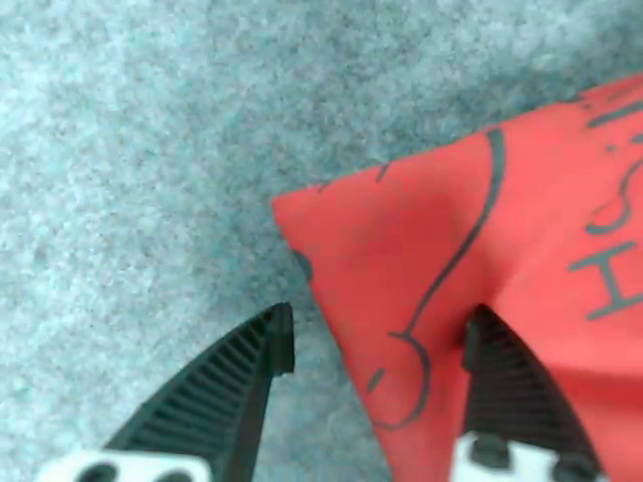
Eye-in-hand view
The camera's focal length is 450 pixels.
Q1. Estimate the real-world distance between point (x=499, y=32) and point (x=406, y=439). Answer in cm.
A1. 11.1

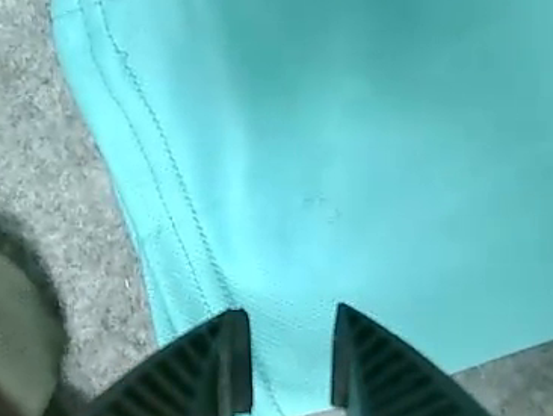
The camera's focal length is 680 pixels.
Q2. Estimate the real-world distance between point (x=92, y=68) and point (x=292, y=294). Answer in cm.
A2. 9.0

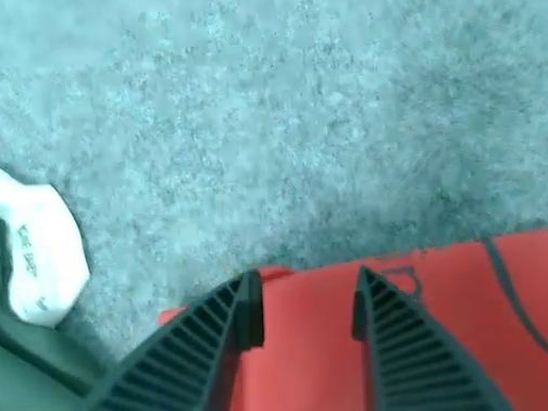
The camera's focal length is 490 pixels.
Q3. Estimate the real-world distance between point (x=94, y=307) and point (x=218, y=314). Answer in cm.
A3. 10.0

